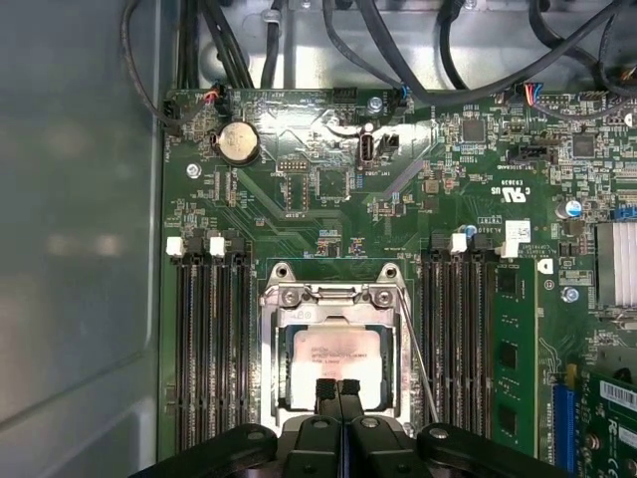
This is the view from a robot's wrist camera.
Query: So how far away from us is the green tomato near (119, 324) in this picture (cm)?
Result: can't see any green tomato
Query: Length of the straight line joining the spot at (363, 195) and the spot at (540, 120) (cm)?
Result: 10.2 centimetres
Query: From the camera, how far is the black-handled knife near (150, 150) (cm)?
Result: not visible
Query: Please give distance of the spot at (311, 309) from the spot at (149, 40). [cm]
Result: 15.5 centimetres
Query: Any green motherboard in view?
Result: yes
